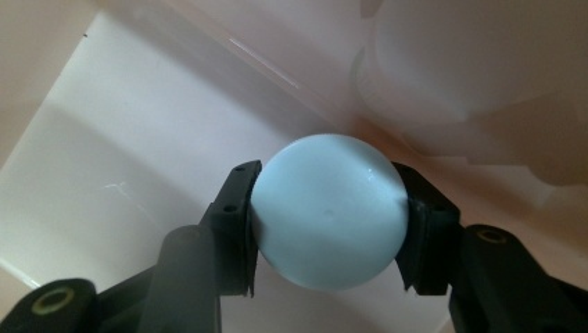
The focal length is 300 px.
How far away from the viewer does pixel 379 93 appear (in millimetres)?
128

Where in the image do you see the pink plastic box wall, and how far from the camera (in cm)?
(208, 89), 13.0 cm

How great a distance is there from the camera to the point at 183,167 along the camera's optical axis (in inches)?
5.27

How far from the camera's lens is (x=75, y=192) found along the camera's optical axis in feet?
0.451

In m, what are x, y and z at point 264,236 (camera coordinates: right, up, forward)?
(-0.008, -0.019, 0.081)

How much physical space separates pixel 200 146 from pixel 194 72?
3.2 cm

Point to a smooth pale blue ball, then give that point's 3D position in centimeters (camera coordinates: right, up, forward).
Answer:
(329, 211), at (0.9, -1.2, 7.9)

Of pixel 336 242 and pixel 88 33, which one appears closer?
pixel 336 242

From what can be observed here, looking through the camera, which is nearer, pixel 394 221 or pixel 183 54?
pixel 394 221

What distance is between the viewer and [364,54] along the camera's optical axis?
5.00 inches

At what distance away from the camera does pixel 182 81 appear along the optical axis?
130 millimetres

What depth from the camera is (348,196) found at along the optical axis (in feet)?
0.258

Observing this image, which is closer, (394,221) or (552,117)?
(394,221)

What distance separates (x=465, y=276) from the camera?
2.71 inches

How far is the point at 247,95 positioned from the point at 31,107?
3.93 inches

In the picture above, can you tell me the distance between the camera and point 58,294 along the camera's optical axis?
0.054 meters

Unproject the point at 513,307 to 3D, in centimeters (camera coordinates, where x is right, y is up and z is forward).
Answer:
(3.6, -2.3, 4.9)

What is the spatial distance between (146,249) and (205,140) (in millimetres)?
58

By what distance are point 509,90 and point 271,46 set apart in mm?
102
